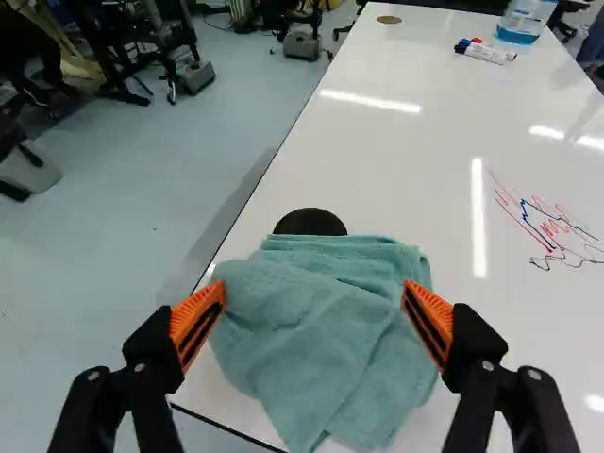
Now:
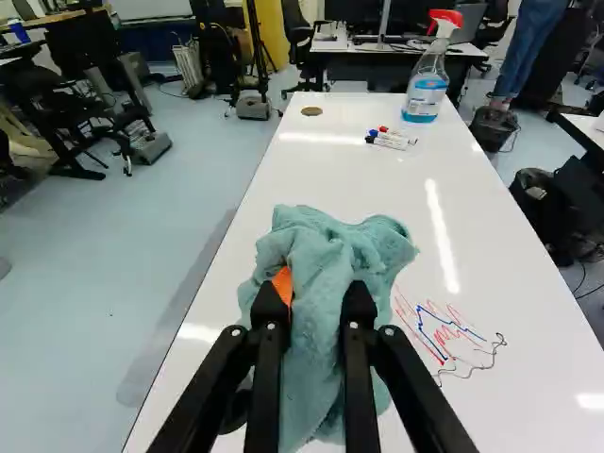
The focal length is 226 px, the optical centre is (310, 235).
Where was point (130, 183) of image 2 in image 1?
[174, 111]
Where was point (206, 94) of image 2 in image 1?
[251, 29]
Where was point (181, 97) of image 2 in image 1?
[226, 30]
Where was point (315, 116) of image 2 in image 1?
[393, 25]
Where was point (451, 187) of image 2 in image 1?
[556, 104]
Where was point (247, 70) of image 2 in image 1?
[298, 5]
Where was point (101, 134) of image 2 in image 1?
[148, 59]
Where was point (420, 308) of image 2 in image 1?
[524, 201]
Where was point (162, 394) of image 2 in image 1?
[246, 231]
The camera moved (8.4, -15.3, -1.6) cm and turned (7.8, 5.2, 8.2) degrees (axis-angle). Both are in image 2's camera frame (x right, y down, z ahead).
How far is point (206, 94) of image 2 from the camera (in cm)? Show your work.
Match in image 1: (251, 29)
Lens distortion: small
With the camera's turn undone = (251, 29) rotated by (-7.8, -5.2, -8.2) degrees = (211, 85)
Parallax in y = 85 − 94 = -9 px, too small to triangulate
Estimated depth ≈ 308.9 cm
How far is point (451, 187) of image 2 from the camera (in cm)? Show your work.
Match in image 1: (556, 104)
Lens distortion: too large to triangulate
Estimated depth ≈ 52.5 cm
